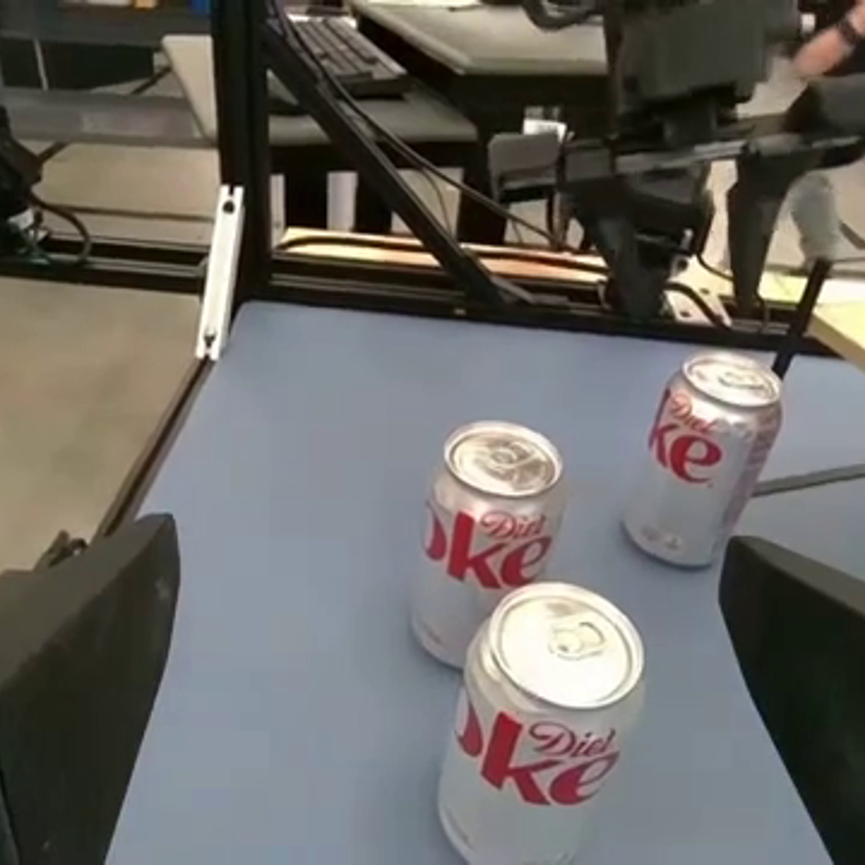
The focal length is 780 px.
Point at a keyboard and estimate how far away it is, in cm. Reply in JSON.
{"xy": [371, 75], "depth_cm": 113.6}
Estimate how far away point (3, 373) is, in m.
2.053
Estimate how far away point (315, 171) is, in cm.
100.7
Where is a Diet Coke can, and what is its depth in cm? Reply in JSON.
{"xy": [558, 659], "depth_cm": 27.1}
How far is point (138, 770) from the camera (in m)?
0.353
